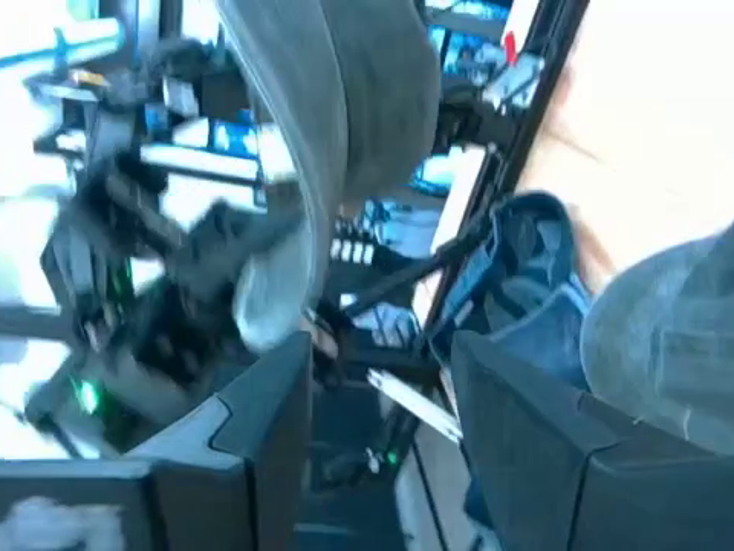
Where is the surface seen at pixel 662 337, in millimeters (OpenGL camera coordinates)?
(169, -35, -291)

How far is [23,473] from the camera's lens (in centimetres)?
3.3

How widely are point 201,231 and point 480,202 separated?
1.492 feet

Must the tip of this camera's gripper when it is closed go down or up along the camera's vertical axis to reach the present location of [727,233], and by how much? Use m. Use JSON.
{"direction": "up", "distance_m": 0.040}

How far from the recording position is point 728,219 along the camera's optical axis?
0.34 m

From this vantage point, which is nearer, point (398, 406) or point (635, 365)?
point (635, 365)

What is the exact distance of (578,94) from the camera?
518 millimetres

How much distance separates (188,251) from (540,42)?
19.04 inches

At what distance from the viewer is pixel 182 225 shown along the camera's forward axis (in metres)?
0.28

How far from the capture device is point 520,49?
0.59 metres

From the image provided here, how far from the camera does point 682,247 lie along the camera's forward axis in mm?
360

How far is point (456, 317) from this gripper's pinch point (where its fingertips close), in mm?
534

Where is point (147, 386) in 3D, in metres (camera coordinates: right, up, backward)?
(-0.121, -0.061, -0.267)

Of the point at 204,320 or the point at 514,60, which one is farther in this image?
the point at 514,60

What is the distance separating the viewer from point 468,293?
0.60m

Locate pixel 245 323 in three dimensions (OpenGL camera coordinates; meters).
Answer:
(-0.067, -0.027, -0.272)

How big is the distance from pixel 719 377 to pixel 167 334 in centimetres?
29.4

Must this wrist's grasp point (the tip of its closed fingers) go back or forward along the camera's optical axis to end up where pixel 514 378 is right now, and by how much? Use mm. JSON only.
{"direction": "back", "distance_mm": 26}

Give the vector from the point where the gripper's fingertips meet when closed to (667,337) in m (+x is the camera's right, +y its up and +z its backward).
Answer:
(0.163, -0.016, -0.176)

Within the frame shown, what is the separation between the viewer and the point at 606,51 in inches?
19.07

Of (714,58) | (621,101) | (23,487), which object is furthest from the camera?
(621,101)

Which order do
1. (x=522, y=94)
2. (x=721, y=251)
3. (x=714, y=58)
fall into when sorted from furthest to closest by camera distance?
(x=522, y=94) → (x=714, y=58) → (x=721, y=251)

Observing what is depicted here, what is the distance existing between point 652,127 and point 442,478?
268.5 cm

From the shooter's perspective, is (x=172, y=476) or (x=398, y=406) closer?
(x=172, y=476)

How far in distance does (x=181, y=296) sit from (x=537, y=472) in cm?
23.9

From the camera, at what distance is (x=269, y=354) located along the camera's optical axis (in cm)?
9.2

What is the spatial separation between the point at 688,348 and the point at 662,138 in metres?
0.21
